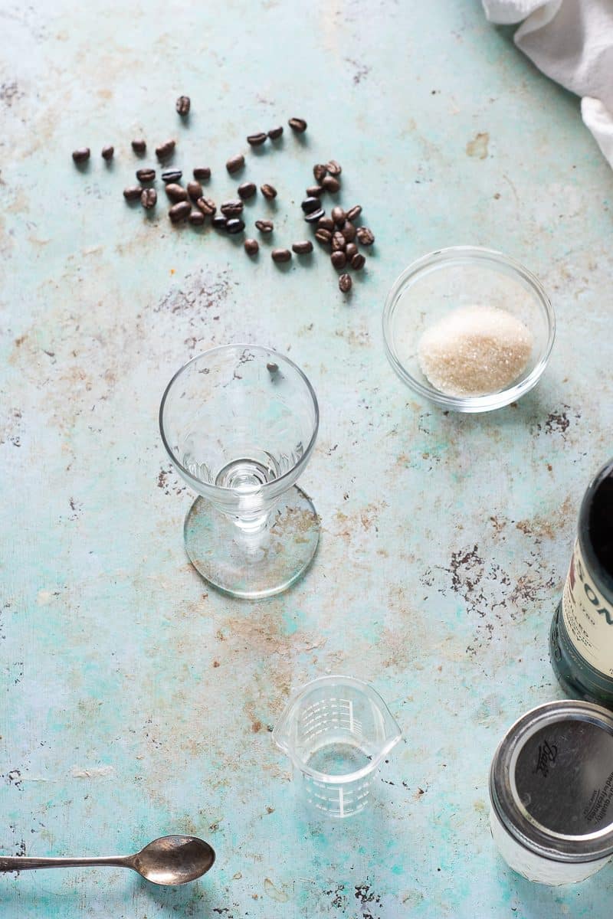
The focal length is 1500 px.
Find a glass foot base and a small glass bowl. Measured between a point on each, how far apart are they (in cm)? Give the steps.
Glass foot base: at (253, 550), depth ≈ 77.8 cm
Small glass bowl: at (464, 289), depth ≈ 82.5 cm
Gap in the image plane ≈ 18.1 cm
Depth gap = 82.5 - 77.8 = 4.7 cm
Total distance = √(gap in the image plane² + depth gap²) = √(18.1² + 4.7²) = 18.7 cm
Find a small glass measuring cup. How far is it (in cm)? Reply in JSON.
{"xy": [336, 743], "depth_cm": 74.7}
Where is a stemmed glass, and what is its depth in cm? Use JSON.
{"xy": [244, 466], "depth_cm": 77.3}
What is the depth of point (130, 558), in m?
0.774
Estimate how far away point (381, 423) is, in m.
0.792
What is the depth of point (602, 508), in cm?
61.8
